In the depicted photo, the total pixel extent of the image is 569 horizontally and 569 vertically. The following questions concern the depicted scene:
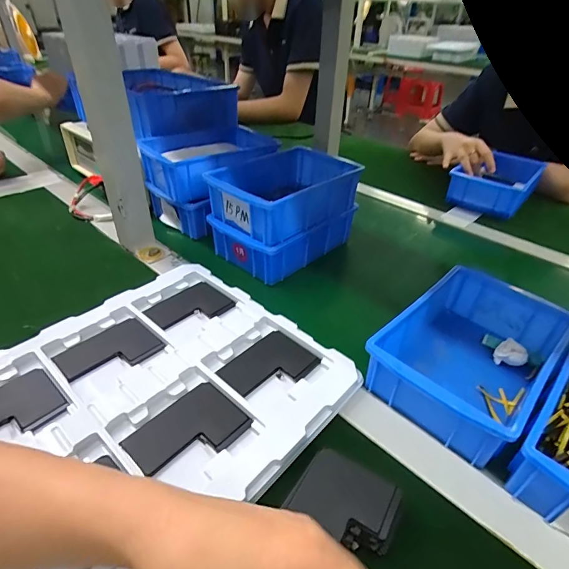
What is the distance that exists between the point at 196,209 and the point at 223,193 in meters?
0.11

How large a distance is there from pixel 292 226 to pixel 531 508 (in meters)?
0.36

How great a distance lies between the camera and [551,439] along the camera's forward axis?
0.33 m

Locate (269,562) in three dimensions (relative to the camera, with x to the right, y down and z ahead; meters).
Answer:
(-0.007, 0.124, 0.168)

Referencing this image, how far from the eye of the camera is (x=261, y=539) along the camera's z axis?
6.83 inches

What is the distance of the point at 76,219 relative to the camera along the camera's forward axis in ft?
2.04

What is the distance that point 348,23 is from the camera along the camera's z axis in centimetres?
67.4

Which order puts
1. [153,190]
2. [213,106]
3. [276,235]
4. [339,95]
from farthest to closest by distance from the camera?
1. [339,95]
2. [213,106]
3. [153,190]
4. [276,235]

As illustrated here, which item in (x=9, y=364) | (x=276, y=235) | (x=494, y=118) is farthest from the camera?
(x=494, y=118)

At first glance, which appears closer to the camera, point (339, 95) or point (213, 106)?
point (213, 106)

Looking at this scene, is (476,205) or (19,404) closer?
(19,404)

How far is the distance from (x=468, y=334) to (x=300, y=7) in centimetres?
103.4

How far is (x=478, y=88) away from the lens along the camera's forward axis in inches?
36.41

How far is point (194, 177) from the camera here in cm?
54.5

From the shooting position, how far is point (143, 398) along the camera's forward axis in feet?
1.13

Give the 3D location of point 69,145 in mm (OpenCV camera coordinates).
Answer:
(-455, -294, 799)

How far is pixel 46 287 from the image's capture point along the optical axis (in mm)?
587

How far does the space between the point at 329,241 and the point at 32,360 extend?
39.5 centimetres

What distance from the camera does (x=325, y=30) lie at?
0.68 m

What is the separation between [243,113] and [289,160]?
2.067ft

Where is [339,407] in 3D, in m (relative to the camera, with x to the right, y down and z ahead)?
(0.052, 0.116, 0.357)

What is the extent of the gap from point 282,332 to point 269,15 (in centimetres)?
113.2

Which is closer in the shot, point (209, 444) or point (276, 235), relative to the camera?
point (209, 444)
